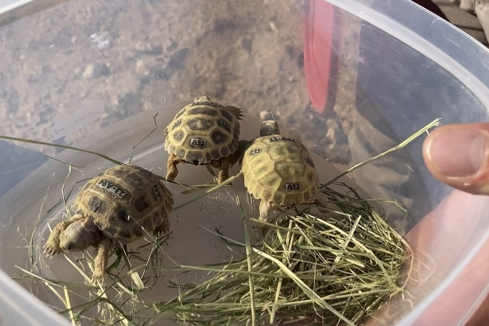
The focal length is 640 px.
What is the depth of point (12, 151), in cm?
33.0
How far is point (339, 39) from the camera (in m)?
0.347
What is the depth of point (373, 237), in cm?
31.1
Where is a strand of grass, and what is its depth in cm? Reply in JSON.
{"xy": [387, 151], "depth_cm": 31.1}
